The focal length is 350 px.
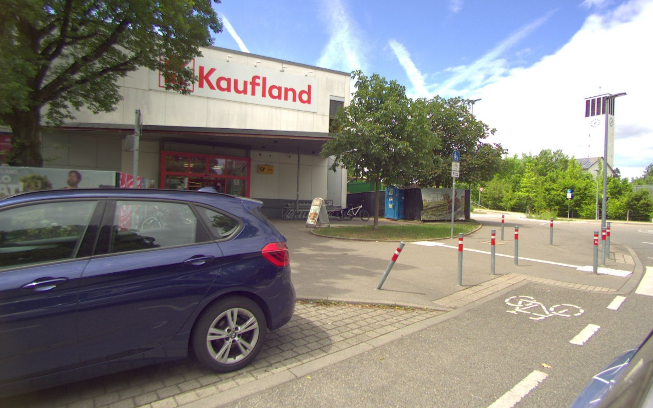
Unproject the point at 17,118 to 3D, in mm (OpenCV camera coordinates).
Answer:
(-11036, -2928, 12430)

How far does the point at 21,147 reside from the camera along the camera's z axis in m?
12.6

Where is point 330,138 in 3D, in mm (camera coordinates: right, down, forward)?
(173, -2730, 15307)

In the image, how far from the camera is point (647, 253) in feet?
35.6

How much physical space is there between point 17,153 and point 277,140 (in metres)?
11.0

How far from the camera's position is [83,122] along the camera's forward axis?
18.4 meters

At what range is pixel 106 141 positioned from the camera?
1990 centimetres

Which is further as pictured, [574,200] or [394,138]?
[574,200]

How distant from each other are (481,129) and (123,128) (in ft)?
66.9

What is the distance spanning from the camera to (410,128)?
1394 cm

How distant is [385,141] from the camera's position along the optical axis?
44.5ft

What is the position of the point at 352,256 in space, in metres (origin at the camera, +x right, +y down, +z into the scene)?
(0.66, 1.27, 8.85)

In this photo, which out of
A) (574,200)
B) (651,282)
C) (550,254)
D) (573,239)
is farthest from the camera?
(574,200)

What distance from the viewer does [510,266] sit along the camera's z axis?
8.16 meters

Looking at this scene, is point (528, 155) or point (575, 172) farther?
point (528, 155)

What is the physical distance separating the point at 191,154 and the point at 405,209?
1342cm

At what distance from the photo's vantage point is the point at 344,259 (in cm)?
839

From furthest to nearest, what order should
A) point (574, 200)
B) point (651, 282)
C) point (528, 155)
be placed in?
point (528, 155), point (574, 200), point (651, 282)

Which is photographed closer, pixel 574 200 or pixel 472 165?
pixel 472 165

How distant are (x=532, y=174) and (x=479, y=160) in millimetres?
33123

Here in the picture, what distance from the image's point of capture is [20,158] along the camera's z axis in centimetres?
1259

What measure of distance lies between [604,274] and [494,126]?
17139 millimetres

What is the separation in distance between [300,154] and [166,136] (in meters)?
8.61
